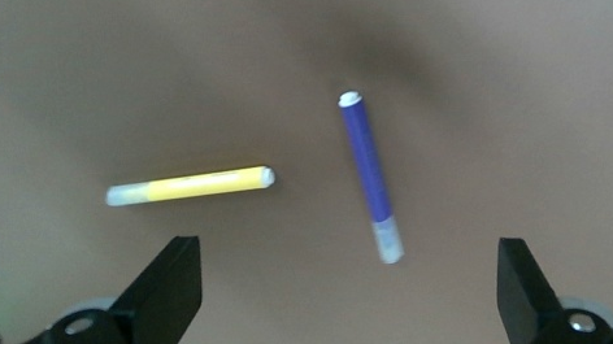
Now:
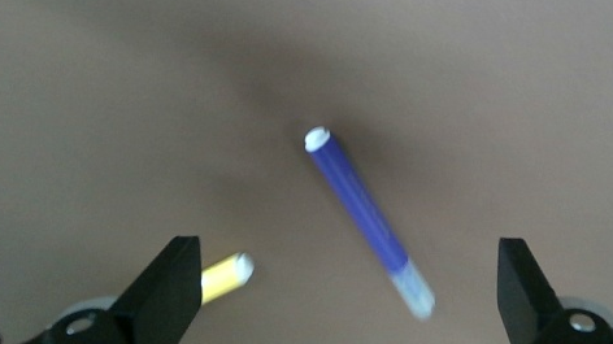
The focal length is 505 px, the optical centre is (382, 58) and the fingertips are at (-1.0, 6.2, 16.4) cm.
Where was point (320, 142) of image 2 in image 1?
[351, 101]
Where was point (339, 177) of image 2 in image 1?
[357, 132]
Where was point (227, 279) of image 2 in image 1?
[254, 182]
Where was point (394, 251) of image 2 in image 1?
[381, 204]
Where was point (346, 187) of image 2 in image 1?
[360, 142]
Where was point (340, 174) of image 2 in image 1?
[358, 131]
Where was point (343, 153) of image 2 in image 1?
[366, 117]
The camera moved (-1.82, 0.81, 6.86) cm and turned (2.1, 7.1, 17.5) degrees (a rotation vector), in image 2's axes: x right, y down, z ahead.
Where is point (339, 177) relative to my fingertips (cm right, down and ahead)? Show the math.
In image 1: (357, 132)
Lens distortion: small
With the camera's turn undone = (357, 132) rotated by (-2.1, -7.1, -17.5) degrees = (321, 165)
Shift in x = 321 - 339 = -18 px
Pixels from centre = 321 - 382 = -61 px
Depth = (focal length · move right - pixels from centre · move ahead) / shift = (505 · (-1.82) - (-61) · 6.86) / (-18) = (-919.1 - (-418.46)) / (-18) = -500.64 / (-18) = 27.8 cm
Right of the camera = (x - centre x) · depth / focal length = (339 - 382) · 27.8 / 505 = -2.4 cm
Down from the camera = (y - centre y) · depth / focal length = (177 - 58) · 27.8 / 505 = 6.6 cm
Offset = (right, down, depth) - fingertips = (-2.4, 6.6, 27.8) - (-1.0, 6.2, 16.4) = (-1.4, 0.4, 11.4) cm
Would the fingertips close on that exact spot? no
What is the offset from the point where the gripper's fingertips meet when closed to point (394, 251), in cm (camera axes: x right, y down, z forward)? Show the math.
In image 1: (381, 204)
Lens distortion: small
With the camera's turn undone = (381, 204) rotated by (-2.1, -7.1, -17.5) degrees = (366, 227)
Shift in x = 366 - 394 = -28 px
Pixels from centre = 366 - 382 = -16 px
Depth = (focal length · move right - pixels from centre · move ahead) / shift = (505 · (-1.82) - (-16) · 6.86) / (-28) = (-919.1 - (-109.76)) / (-28) = -809.34 / (-28) = 28.9 cm
Right of the camera = (x - centre x) · depth / focal length = (394 - 382) · 28.9 / 505 = 0.7 cm
Down from the camera = (y - centre y) · depth / focal length = (251 - 58) · 28.9 / 505 = 11.0 cm
Offset = (right, down, depth) - fingertips = (0.7, 11.0, 28.9) - (-1.0, 6.2, 16.4) = (1.7, 4.8, 12.5) cm
Would the fingertips close on that exact spot? no
